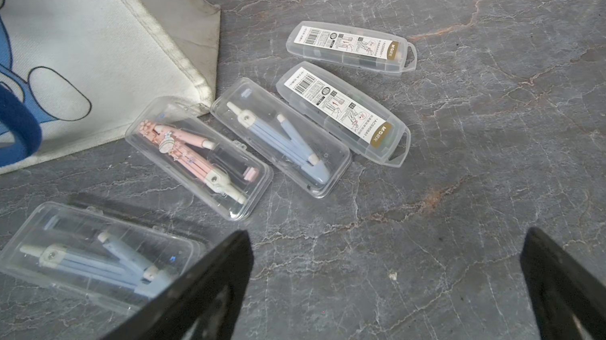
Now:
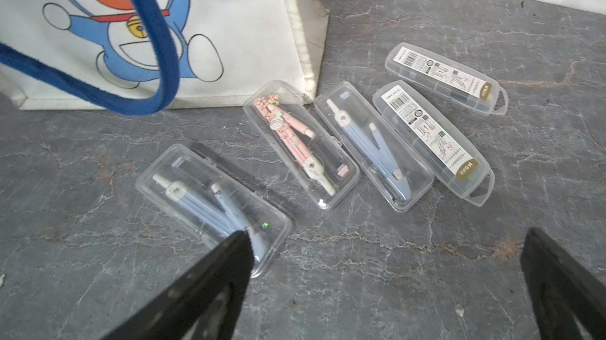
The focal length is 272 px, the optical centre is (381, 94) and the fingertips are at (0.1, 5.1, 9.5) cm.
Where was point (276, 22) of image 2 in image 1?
[128, 30]
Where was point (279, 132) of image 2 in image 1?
[172, 154]
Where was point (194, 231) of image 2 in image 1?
[80, 294]
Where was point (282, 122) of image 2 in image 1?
[173, 142]
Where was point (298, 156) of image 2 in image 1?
[198, 173]
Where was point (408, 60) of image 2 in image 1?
[310, 38]
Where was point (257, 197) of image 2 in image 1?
[156, 231]
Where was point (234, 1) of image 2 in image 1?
[63, 18]
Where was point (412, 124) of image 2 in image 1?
[320, 104]
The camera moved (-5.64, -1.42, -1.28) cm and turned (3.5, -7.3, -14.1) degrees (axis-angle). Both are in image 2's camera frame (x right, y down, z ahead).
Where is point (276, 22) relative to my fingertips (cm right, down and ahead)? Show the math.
In image 1: (128, 30)
Lens distortion: small
With the camera's turn undone = (128, 30) rotated by (-3.5, 7.3, 14.1) degrees = (207, 3)
Disparity in x = 207 - 276 = -69 px
Pixels from centre = 207 - 381 = -174 px
Depth = (focal length * move right - pixels from centre * move ahead) / disparity = (272 * (-5.64) - (-174) * (-1.28)) / (-69) = (-1534.08 - 222.72) / (-69) = -1756.8 / (-69) = 25.5 cm
Right of the camera ~ -9.8 cm
Down from the camera ~ -6.3 cm
Offset = (right, down, depth) - fingertips = (-9.8, -6.3, 25.5) - (0.1, 5.1, 9.5) = (-9.9, -11.4, 16.0) cm
Between the fingers? no
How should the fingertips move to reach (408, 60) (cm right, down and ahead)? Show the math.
In image 1: (310, 38)
Lens distortion: small
With the camera's turn undone = (310, 38) rotated by (-3.5, 7.3, 14.1) degrees = (359, 45)
Disparity in x = 359 - 408 = -49 px
Pixels from centre = 359 - 381 = -22 px
Depth = (focal length * move right - pixels from centre * move ahead) / disparity = (272 * (-5.64) - (-22) * (-1.28)) / (-49) = (-1534.08 - 28.16) / (-49) = -1562.24 / (-49) = 31.9 cm
Right of the camera ~ 3.1 cm
Down from the camera ~ -3.8 cm
Offset = (right, down, depth) - fingertips = (3.1, -3.8, 31.9) - (0.1, 5.1, 9.5) = (3.0, -8.9, 22.4) cm
Between the fingers? no
